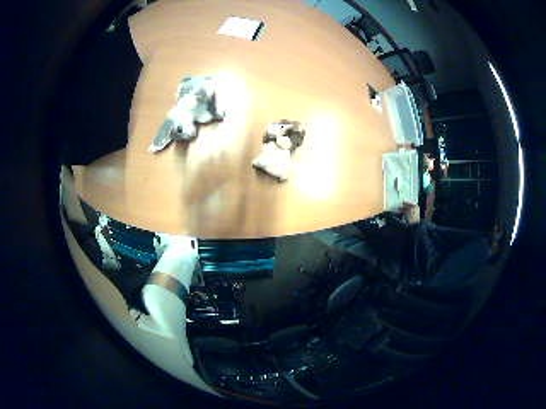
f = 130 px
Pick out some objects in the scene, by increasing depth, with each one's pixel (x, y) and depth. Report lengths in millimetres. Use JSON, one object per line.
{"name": "gray plush toy", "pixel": [195, 96], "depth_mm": 179}
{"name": "gray plush toy", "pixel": [282, 138], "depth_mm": 257}

